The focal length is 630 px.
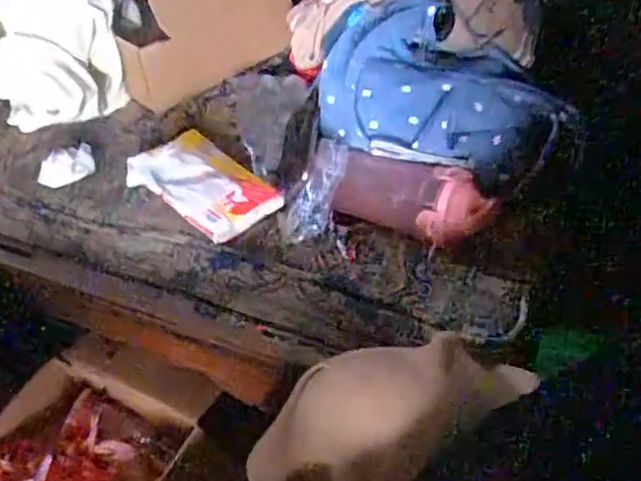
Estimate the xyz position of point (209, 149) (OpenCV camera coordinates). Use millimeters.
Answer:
(-133, -110, 761)

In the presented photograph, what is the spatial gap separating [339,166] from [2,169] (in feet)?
1.41

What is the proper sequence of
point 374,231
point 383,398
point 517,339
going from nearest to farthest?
point 383,398 < point 517,339 < point 374,231

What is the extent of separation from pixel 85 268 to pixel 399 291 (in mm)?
382

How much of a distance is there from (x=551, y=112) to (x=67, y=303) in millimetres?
617

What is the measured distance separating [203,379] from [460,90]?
1.480ft

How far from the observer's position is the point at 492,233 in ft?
2.13

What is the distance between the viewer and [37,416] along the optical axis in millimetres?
827

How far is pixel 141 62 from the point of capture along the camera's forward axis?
81.4 cm

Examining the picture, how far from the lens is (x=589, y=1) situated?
69.4cm

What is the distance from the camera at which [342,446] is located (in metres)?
0.42

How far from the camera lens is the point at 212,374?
752mm

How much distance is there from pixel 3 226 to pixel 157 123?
9.05 inches

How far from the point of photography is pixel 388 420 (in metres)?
0.42

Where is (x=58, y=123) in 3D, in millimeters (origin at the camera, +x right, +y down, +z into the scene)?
(-338, -151, 816)

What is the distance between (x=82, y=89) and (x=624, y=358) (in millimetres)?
663

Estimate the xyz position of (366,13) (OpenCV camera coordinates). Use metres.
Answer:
(0.052, -0.253, 0.709)

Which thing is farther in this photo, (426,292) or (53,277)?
(53,277)

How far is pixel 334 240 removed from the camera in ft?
2.29

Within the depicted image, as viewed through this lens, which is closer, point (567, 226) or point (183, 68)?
point (567, 226)

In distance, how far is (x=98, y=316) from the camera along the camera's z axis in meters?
0.78

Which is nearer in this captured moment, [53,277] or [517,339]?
[517,339]

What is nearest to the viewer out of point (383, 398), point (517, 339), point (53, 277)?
point (383, 398)
